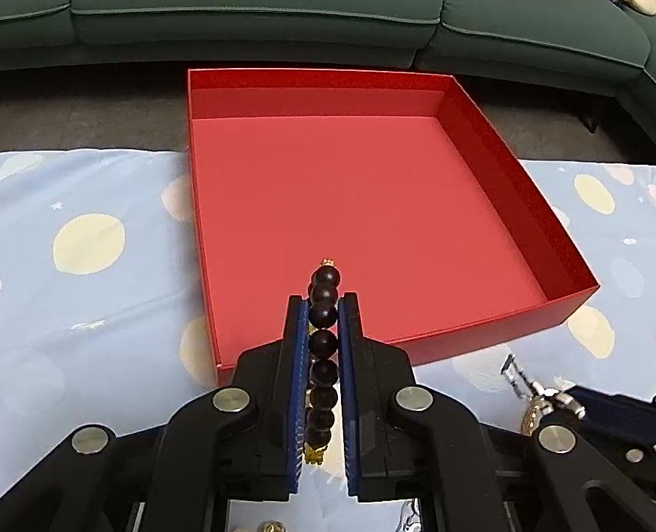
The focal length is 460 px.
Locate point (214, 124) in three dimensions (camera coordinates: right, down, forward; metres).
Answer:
(-0.093, -0.114, 0.353)

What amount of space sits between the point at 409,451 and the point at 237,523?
167 millimetres

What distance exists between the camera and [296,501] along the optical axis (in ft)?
0.689

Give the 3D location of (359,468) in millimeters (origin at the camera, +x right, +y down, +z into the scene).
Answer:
(5, 34, 70)

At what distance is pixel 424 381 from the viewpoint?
260 mm

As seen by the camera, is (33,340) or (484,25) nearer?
(33,340)

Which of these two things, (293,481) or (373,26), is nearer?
(293,481)

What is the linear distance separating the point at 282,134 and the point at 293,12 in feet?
1.573

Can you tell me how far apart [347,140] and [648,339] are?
1.011 ft

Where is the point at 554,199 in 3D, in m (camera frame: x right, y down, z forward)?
(0.210, -0.056, 0.385)

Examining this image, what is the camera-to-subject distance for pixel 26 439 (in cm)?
19.3

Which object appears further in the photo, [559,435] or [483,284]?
[483,284]

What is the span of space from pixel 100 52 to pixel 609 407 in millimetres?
904

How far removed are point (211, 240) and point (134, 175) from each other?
0.084 meters

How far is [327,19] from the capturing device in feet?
2.408

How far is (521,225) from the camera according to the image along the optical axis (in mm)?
330

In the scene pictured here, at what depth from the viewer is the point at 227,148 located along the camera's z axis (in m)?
0.340

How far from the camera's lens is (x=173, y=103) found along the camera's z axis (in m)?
0.951

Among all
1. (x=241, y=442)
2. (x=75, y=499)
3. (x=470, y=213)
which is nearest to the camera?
(x=75, y=499)

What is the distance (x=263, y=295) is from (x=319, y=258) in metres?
0.047

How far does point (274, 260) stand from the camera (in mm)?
291

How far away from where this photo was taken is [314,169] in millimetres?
347

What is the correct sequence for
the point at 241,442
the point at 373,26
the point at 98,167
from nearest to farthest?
the point at 241,442
the point at 98,167
the point at 373,26
